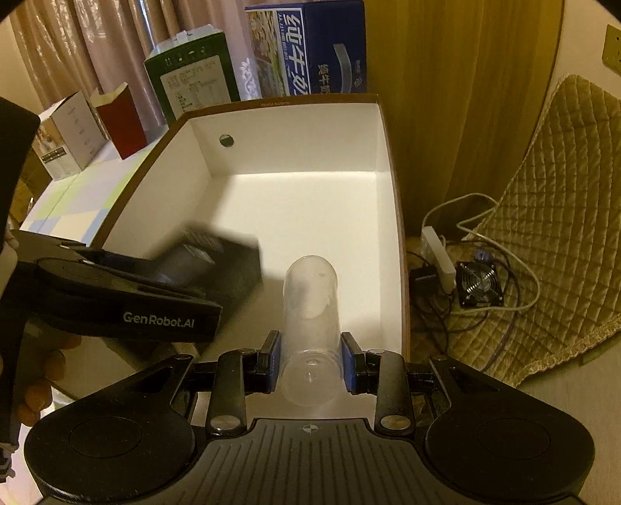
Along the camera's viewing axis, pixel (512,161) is 59 cm out.
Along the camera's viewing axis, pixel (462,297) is 59 cm out.
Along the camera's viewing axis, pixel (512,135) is 53 cm out.
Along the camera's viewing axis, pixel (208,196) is 38 cm out.
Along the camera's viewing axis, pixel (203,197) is 38 cm out.
